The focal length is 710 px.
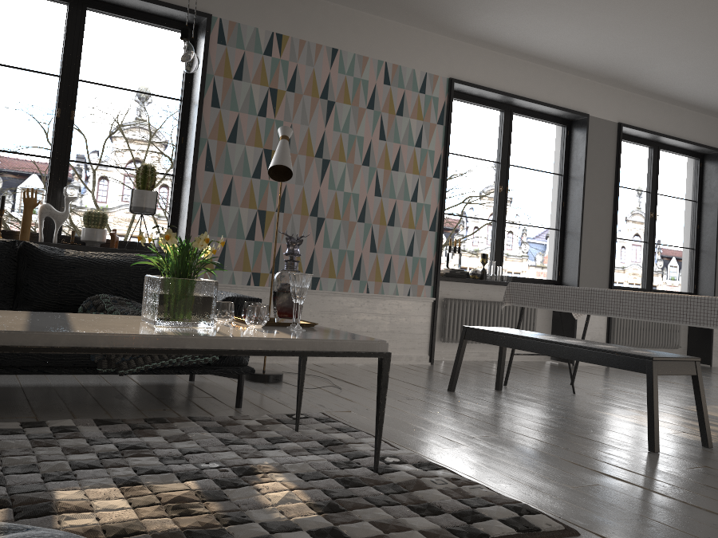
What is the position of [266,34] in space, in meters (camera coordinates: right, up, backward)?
(-0.73, 1.86, -5.51)

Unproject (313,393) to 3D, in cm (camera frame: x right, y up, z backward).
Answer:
(-28, -76, -441)

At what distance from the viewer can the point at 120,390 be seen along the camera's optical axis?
3978 mm

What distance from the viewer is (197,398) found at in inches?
155

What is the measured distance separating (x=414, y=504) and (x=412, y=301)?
13.1ft

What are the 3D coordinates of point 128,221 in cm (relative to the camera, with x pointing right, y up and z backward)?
(-1141, 235, -3505)

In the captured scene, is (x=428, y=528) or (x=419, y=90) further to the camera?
(x=419, y=90)

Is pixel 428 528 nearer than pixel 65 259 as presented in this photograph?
Yes

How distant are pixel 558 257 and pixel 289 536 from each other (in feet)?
19.7

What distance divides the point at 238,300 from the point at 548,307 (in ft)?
7.60

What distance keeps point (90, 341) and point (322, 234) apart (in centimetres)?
375

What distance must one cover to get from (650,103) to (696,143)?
2.92 feet

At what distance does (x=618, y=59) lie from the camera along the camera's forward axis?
6.60 meters

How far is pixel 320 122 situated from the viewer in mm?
5775

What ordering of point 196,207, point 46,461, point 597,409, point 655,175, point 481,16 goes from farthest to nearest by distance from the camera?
1. point 655,175
2. point 481,16
3. point 196,207
4. point 597,409
5. point 46,461

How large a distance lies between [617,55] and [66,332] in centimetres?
590

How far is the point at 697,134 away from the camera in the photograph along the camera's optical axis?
8260 millimetres

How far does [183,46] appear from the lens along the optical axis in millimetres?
2503

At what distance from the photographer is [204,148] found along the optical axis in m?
5.30

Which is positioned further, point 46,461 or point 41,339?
point 46,461

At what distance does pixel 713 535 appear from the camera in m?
2.33

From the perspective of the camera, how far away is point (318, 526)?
81.4 inches

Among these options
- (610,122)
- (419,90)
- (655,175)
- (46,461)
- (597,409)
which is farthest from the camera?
(655,175)
